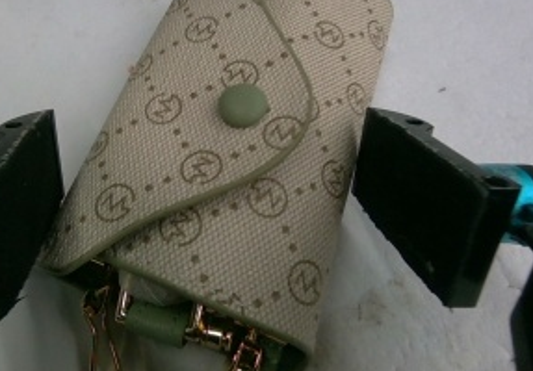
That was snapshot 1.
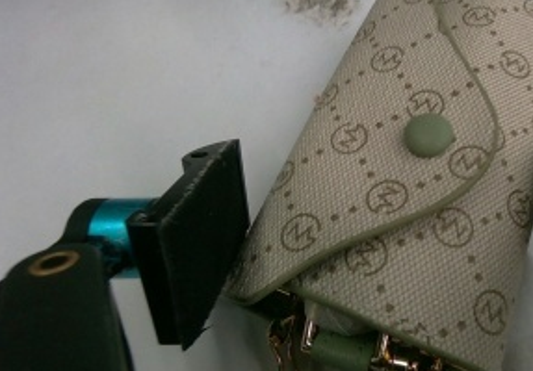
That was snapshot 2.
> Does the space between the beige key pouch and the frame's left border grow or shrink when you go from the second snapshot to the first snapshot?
shrink
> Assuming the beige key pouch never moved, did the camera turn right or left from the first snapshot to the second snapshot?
left
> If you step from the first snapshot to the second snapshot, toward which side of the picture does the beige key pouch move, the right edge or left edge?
right edge
